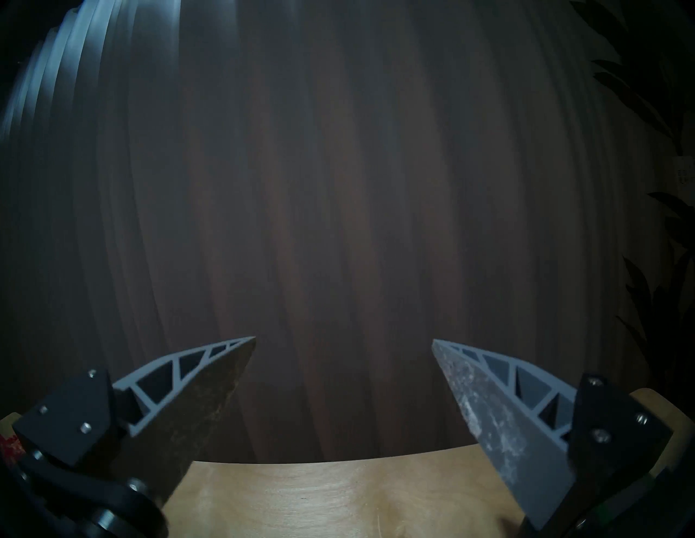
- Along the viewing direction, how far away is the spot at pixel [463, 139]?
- 68 centimetres
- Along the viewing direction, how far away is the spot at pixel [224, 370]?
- 8 centimetres
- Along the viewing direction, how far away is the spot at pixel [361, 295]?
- 78 centimetres
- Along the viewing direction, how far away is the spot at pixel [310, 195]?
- 75 centimetres
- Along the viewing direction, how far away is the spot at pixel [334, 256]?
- 77 centimetres
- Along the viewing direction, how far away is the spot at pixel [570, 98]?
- 62 centimetres
